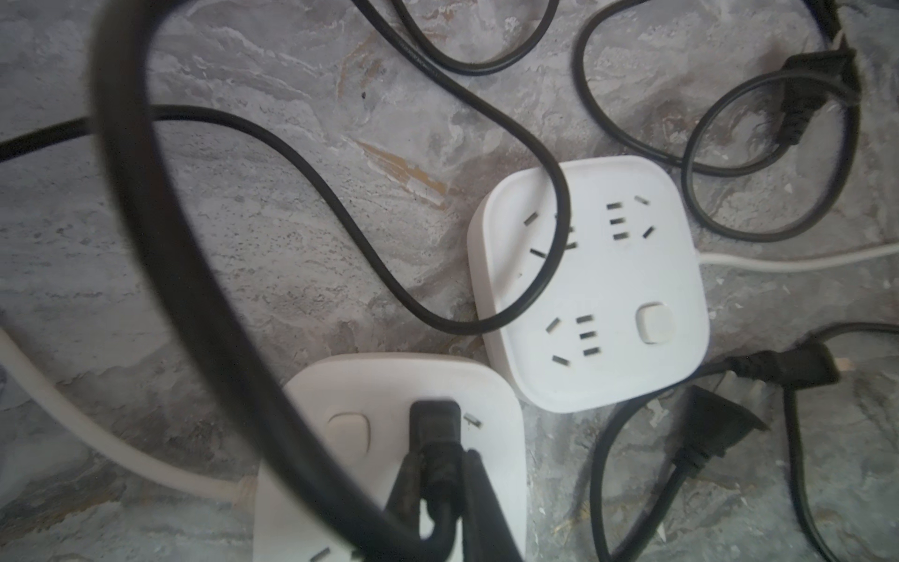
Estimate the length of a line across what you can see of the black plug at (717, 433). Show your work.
True size ~ 3.4 cm
Endpoints: (701, 469), (732, 401)
Size in pixels = sqrt((732 - 701)**2 + (469 - 401)**2) = 75 px
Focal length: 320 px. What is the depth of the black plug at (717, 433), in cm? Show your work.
Distance = focal length * true size / size in pixels = 320 * 3.4 / 75 = 14.5 cm
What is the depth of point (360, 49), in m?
0.155
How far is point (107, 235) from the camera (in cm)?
13.1
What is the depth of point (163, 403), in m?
0.129
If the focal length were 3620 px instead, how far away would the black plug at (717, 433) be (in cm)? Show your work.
Distance = focal length * true size / size in pixels = 3620 * 3.4 / 75 = 164.1 cm
